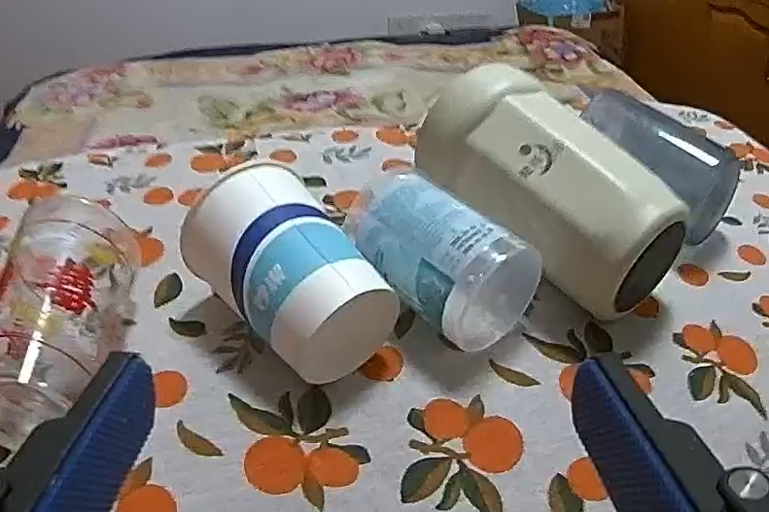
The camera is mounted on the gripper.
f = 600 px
Quick check: is the white-and-blue paper cup @ (260, 239) narrow enough for fingers that open to 77 millimetres? Answer in JSON.
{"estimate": true}
Camera stays still; the white-and-blue paper cup @ (260, 239) moves. Right or left to be horizontally centred? Answer in JSON.
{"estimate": "right"}
